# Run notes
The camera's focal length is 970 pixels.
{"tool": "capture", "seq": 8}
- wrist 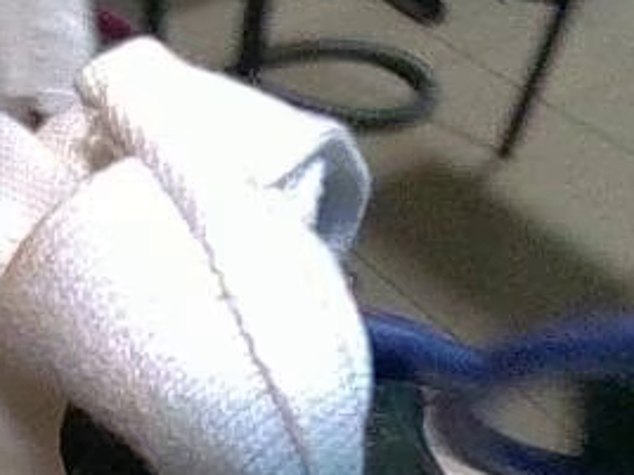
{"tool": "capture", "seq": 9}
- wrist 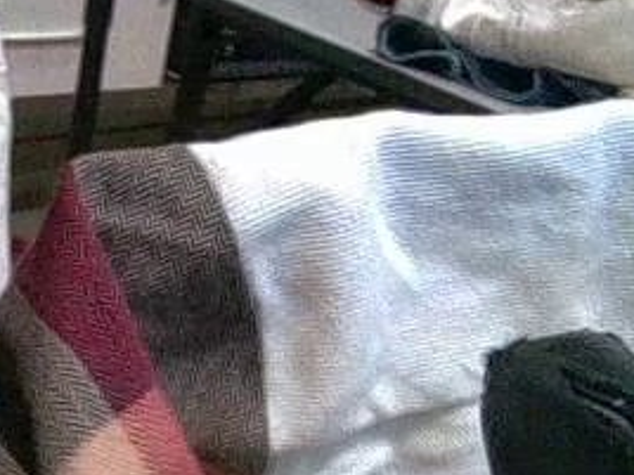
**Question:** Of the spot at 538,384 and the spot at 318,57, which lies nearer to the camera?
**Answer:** The spot at 538,384.

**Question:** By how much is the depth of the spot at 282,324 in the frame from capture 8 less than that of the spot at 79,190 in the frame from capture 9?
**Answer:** 6 cm.

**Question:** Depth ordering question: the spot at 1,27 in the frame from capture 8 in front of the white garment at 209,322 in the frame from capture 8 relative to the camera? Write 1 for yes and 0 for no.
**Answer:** 0

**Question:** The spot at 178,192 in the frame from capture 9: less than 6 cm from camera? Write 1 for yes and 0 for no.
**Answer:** 0

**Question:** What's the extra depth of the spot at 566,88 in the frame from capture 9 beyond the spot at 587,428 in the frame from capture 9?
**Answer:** About 70 cm.

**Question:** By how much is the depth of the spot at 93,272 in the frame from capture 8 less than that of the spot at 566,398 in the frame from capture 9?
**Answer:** 2 cm.

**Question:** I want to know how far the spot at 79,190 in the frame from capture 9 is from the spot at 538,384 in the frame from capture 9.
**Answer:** About 6 cm.

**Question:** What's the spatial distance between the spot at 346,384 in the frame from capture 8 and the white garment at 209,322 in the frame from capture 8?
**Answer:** About 1 cm.

